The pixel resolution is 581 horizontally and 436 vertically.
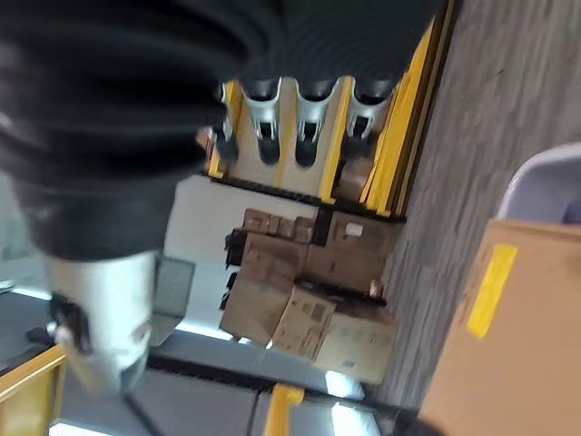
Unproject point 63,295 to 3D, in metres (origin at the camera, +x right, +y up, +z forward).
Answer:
(-0.062, -0.019, 0.084)

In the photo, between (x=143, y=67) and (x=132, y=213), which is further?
(x=132, y=213)

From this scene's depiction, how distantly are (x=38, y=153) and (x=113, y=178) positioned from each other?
13mm

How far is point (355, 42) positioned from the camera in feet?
0.210

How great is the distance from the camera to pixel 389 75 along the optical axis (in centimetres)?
7.9

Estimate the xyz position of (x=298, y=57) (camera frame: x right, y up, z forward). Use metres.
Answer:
(0.005, 0.040, 0.066)

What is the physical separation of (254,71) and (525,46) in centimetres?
171.0

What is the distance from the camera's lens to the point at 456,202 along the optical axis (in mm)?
1423

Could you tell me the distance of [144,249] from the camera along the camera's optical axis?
0.280 feet

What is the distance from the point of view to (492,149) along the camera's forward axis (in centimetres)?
125.8

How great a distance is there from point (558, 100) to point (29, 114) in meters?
1.452

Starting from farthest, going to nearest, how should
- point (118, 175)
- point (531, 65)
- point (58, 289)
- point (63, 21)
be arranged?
1. point (531, 65)
2. point (58, 289)
3. point (118, 175)
4. point (63, 21)

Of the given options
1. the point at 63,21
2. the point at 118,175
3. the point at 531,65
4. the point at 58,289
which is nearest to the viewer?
the point at 63,21

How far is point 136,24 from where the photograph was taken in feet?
0.144

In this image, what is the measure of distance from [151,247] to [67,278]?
0.076ft

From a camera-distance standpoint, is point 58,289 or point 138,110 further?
point 58,289

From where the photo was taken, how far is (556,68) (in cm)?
101.5

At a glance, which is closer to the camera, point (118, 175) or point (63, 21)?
point (63, 21)

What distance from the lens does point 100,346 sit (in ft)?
0.312

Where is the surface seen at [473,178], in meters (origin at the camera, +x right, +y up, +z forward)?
(0.917, 0.247, 1.335)

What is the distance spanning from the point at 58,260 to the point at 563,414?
1.195ft

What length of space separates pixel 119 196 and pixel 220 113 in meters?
0.030

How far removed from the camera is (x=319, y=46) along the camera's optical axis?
2.51 inches
